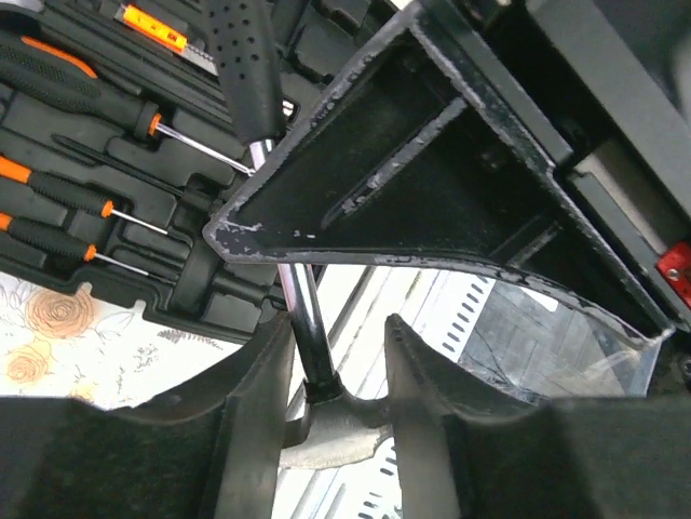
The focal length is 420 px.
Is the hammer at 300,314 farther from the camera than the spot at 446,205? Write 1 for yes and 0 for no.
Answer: 1
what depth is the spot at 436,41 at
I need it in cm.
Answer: The depth is 8.8 centimetres.
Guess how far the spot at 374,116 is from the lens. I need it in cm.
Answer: 10.5 centimetres.
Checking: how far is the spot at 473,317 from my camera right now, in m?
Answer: The camera is 0.430 metres from the spot at 473,317.
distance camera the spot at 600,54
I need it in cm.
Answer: 8.1 centimetres, roughly.
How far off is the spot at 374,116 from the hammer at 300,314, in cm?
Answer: Estimated: 6.2 centimetres.
